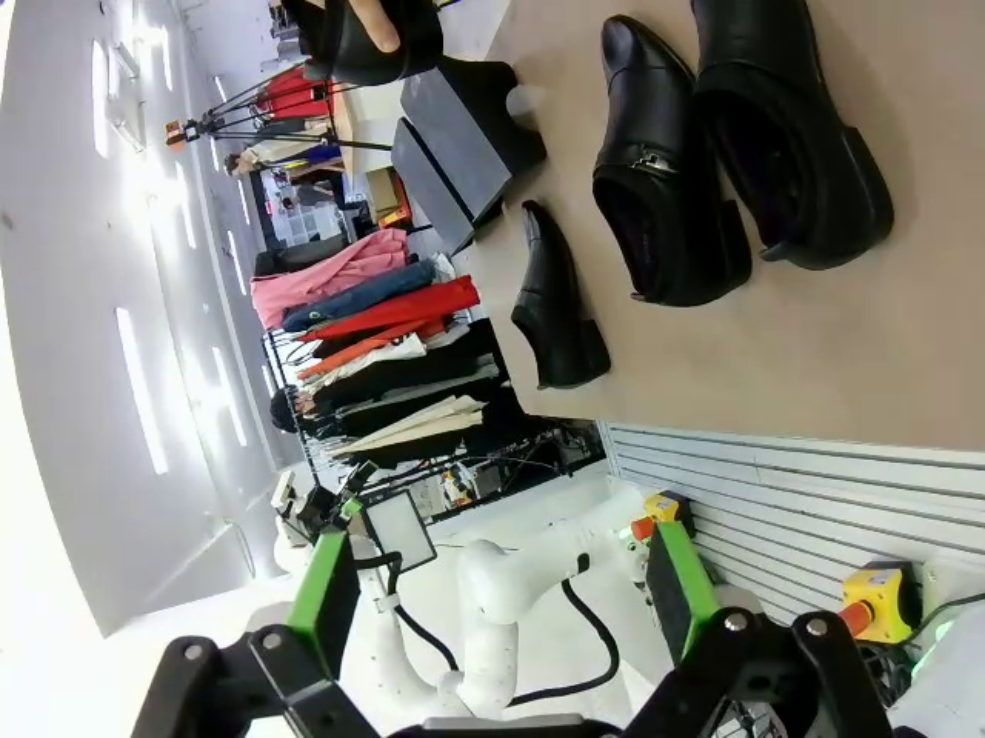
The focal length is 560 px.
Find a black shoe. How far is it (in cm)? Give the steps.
Pixel: (565, 342)
Edge pixels: (514, 308), (576, 284)
Size in the image = √((576 − 514)² + (308 − 284)²) = 66 px
Real size ≈ 9.0 cm
Distance = focal length × real size ÷ size in the image = 560 × 9.0 ÷ 66 = 76.4 cm
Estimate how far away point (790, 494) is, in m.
0.660
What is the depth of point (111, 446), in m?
2.640
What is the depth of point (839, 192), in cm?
26.0
